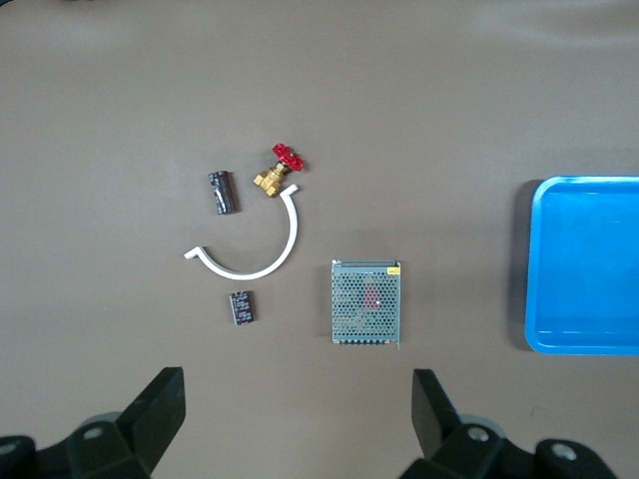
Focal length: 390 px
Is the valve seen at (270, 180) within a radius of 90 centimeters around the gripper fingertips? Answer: yes
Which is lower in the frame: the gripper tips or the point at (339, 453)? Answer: the point at (339, 453)
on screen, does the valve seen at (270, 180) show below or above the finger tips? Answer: above
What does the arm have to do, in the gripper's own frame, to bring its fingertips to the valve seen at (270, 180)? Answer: left: 6.7 centimeters / up: 11.9 centimeters / forward: 41.3 centimeters
